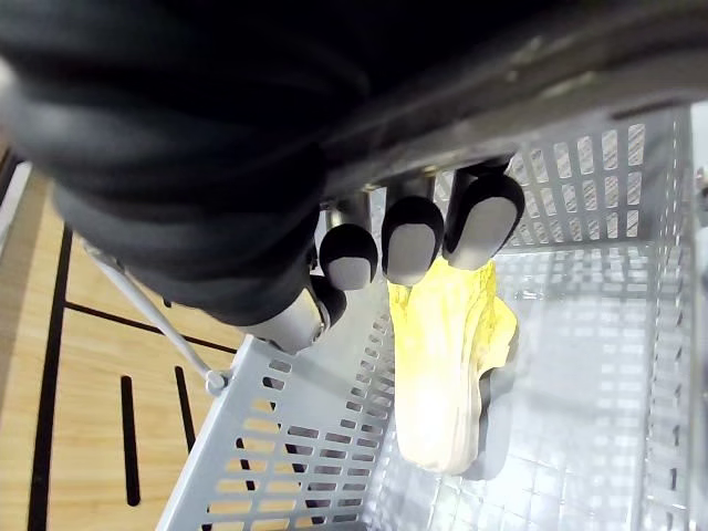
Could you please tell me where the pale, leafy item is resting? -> Inside the plastic basket
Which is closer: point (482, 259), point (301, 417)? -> point (482, 259)
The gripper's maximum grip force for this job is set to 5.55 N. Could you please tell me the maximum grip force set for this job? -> The maximum grip force is set to 5.55 N.
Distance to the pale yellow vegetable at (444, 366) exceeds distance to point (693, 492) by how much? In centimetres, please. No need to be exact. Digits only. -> 15
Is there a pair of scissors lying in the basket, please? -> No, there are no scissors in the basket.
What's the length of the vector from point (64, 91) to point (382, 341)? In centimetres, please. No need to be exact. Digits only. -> 30
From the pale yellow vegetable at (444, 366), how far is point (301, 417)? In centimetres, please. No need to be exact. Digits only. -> 11
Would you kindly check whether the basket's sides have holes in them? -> Yes, they do
